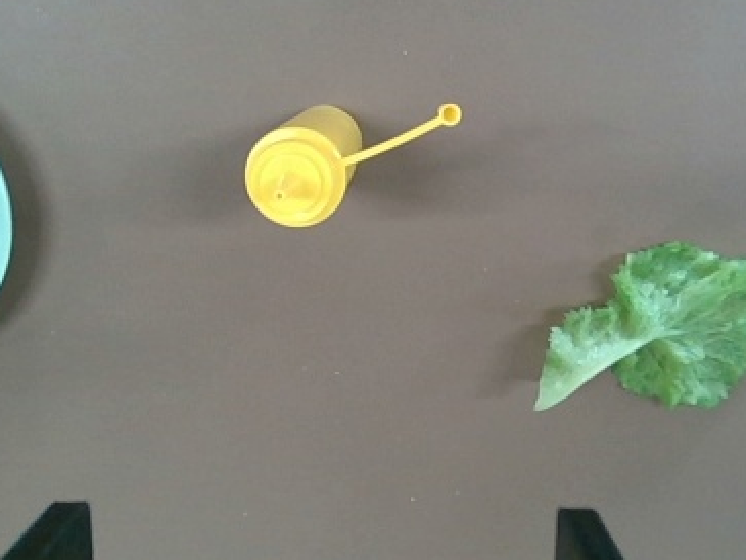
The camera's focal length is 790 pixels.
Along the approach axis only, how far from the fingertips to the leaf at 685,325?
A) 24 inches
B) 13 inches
B)
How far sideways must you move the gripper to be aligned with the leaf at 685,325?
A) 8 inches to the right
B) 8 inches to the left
A)
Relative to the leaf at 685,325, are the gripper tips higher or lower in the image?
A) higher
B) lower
B)
